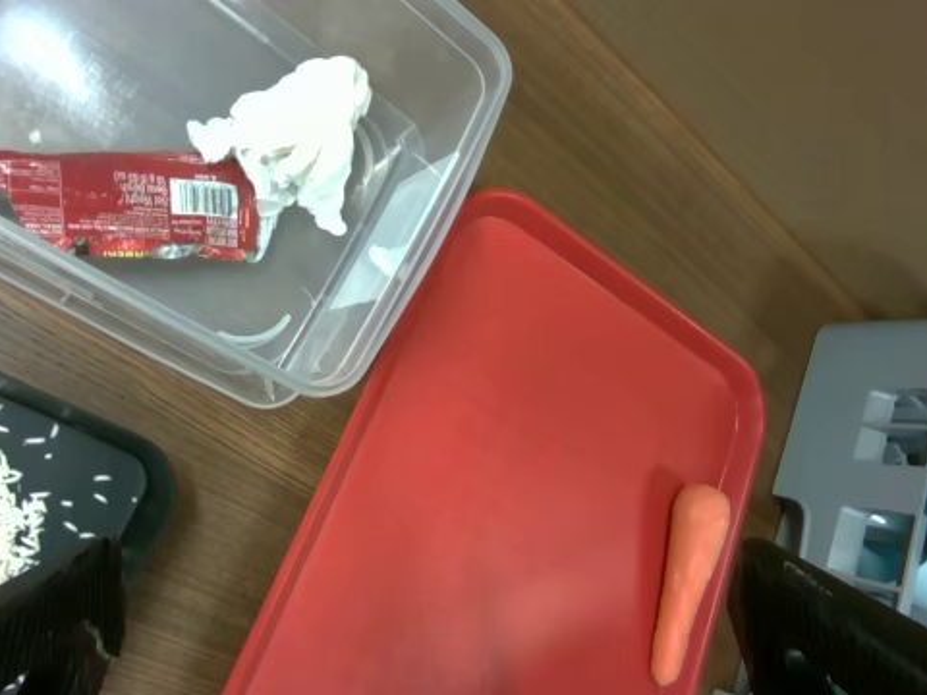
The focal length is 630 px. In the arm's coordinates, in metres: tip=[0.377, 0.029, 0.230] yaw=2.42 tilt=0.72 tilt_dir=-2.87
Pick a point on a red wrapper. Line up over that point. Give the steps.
Red wrapper: pixel (105, 194)
Going straight down, the gripper lands at: (215, 471)
Offset right in the image ≈ -0.059 m
Offset up in the image ≈ 0.123 m
Image right, in the arm's axes = (cos(yaw), sin(yaw)) = (cos(2.42), sin(2.42)) = (-0.751, 0.661)
Image up, in the arm's axes = (-sin(yaw), cos(yaw)) = (-0.661, -0.751)
Move = offset right × image right + offset up × image up = -0.059 × (-0.751, 0.661) + 0.123 × (-0.661, -0.751) = (-0.037, -0.131) m
Goal = tip + move = (0.377, 0.029) + (-0.037, -0.131) = (0.340, -0.102) m
Distance to move = √((-0.037)² + (-0.131)²) = 0.136 m
Lined up to begin with (within 0.02 m)? 0.136 ≥ 0.02, so no
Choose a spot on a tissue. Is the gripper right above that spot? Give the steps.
Tissue: pixel (286, 136)
Going straight down, the gripper lands at: (215, 471)
Offset right in the image ≈ 0.017 m
Offset up in the image ≈ 0.160 m
Image right, in the arm's axes = (cos(yaw), sin(yaw)) = (cos(2.42), sin(2.42)) = (-0.751, 0.661)
Image up, in the arm's axes = (-sin(yaw), cos(yaw)) = (-0.661, -0.751)
Move = offset right × image right + offset up × image up = 0.017 × (-0.751, 0.661) + 0.160 × (-0.661, -0.751) = (-0.119, -0.109) m
Goal = tip + move = (0.377, 0.029) + (-0.119, -0.109) = (0.258, -0.080) m
Distance to move = √((-0.119)² + (-0.109)²) = 0.161 m
Lined up (within 0.02 m)? 0.161 ≥ 0.02, so no
